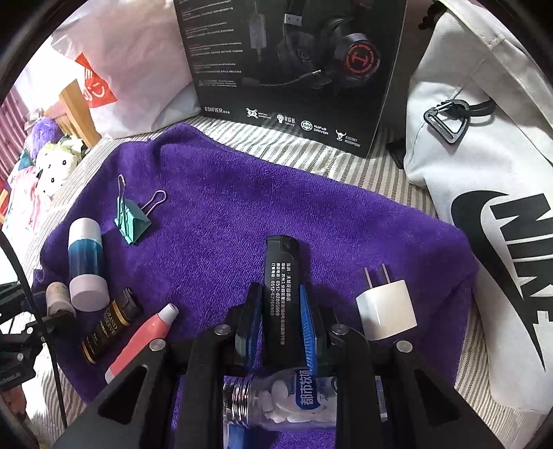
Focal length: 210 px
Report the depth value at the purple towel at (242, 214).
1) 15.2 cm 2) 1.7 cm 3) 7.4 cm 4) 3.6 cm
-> 1) 15.2 cm
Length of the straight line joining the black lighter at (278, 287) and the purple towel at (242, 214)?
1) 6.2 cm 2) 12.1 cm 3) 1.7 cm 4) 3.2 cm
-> 1) 6.2 cm
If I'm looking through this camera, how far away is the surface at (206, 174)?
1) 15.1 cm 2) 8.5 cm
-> 1) 15.1 cm
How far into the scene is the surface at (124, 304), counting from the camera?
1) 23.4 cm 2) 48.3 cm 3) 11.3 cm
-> 3) 11.3 cm
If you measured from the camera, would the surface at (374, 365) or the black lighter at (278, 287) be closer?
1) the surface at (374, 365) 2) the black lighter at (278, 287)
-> 1) the surface at (374, 365)
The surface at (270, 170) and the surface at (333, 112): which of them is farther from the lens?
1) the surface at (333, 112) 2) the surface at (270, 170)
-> 1) the surface at (333, 112)
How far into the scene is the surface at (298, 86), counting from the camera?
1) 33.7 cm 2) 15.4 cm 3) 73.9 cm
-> 2) 15.4 cm
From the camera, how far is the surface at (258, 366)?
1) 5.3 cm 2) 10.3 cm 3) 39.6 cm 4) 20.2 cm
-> 2) 10.3 cm
